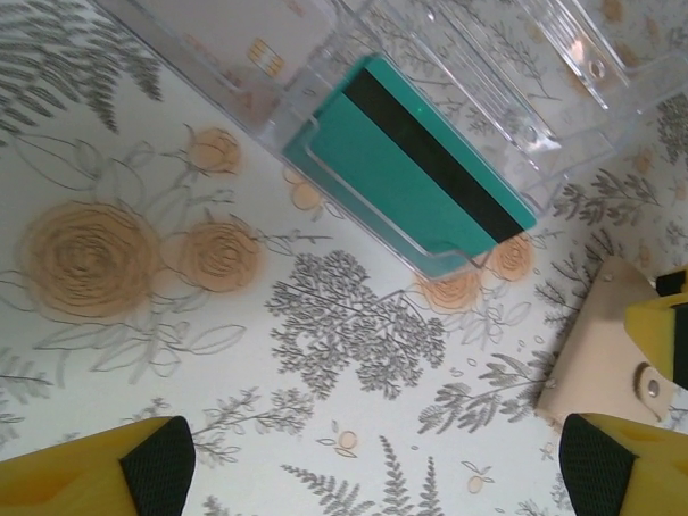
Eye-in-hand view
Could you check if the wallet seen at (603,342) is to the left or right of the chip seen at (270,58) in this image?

right

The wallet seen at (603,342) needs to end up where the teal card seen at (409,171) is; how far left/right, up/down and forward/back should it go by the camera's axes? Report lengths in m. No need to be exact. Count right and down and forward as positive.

[-0.11, -0.08, -0.08]

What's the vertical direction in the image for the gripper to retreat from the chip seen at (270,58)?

down

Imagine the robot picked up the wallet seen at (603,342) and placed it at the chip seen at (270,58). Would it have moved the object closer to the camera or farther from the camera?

closer

